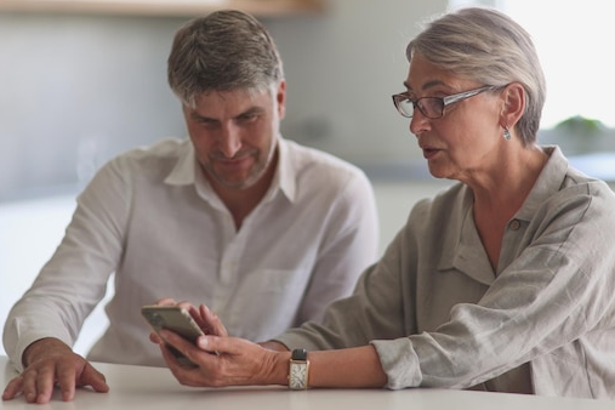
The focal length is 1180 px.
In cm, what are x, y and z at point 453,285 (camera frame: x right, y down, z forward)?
(25, 14, 205)

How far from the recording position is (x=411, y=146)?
15.8 ft

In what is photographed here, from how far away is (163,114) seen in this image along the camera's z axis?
16.4ft

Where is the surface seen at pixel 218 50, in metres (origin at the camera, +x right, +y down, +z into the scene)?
(-0.17, -0.29, 2.22)

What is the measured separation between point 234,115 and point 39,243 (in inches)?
69.4

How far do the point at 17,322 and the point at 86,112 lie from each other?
2663mm

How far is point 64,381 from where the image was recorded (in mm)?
1771

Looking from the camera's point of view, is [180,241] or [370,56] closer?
[180,241]

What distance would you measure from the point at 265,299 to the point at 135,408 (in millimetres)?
784

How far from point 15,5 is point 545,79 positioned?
2433 millimetres

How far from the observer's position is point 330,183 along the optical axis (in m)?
2.47

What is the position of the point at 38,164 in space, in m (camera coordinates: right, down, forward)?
(-1.03, -0.16, 4.48)

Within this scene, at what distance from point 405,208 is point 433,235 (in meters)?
2.09

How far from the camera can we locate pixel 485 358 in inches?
68.2

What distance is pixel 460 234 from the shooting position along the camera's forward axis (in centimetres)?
206

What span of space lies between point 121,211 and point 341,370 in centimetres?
87

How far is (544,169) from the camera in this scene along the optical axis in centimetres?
195

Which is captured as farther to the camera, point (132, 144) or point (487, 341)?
point (132, 144)

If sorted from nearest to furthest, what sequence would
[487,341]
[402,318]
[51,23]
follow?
[487,341] < [402,318] < [51,23]

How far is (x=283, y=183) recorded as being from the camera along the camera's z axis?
244cm

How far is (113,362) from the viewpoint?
2478mm

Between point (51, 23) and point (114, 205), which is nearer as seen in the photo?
point (114, 205)

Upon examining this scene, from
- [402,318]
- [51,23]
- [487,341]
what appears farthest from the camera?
[51,23]
